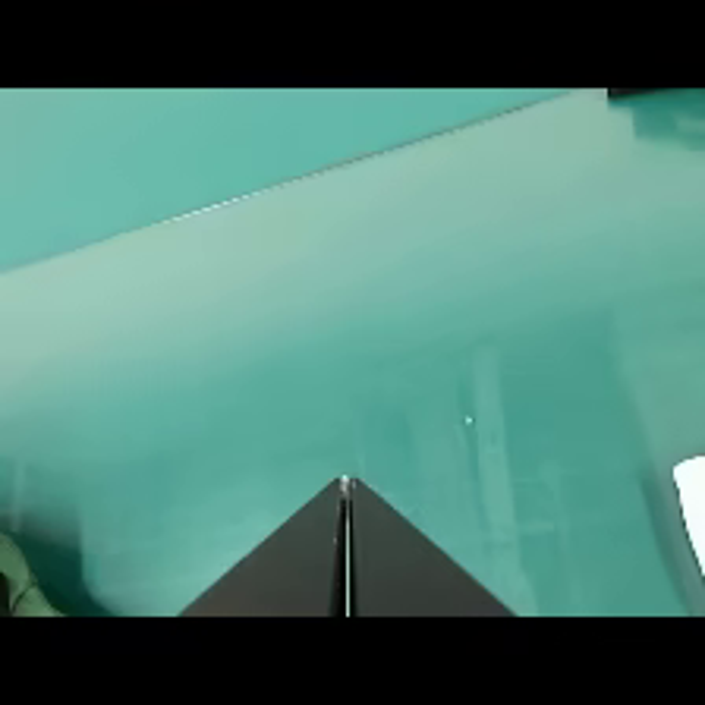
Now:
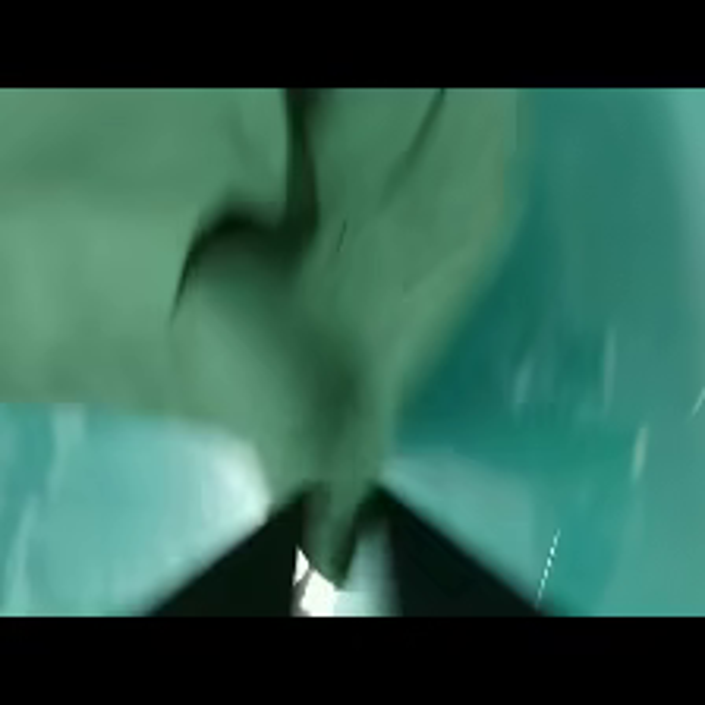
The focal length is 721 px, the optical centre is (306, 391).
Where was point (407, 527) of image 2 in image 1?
on the gripper
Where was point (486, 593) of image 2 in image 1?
on the gripper
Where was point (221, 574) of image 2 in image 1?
on the gripper
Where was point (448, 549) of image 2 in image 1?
on the gripper
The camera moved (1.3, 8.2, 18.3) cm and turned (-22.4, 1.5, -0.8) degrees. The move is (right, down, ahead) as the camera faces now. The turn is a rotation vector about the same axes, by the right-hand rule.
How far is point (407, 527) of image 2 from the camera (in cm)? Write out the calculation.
Same point in image 1: it moves with the camera, so can't triangulate
Depth by eye ≈ 13.7 cm
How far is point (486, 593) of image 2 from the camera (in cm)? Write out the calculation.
Same point in image 1: it moves with the camera, so can't triangulate
Depth by eye ≈ 11.0 cm
